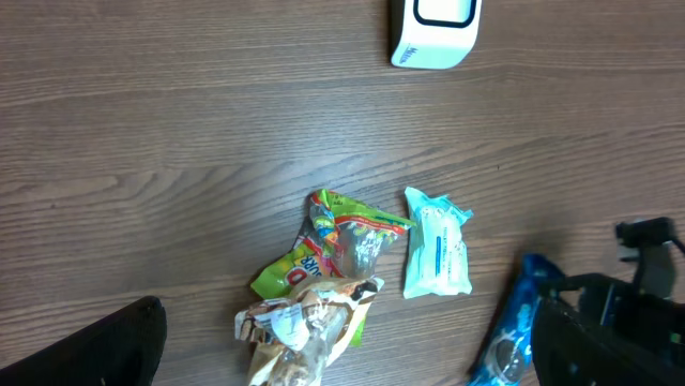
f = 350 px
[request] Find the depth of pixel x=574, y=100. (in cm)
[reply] 48.8cm.
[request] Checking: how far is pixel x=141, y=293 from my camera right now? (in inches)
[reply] 14.5in.
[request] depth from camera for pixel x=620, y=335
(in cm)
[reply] 31.6cm.
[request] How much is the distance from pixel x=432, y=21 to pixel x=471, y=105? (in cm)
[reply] 12.9cm.
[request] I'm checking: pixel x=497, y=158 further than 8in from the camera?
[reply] Yes.
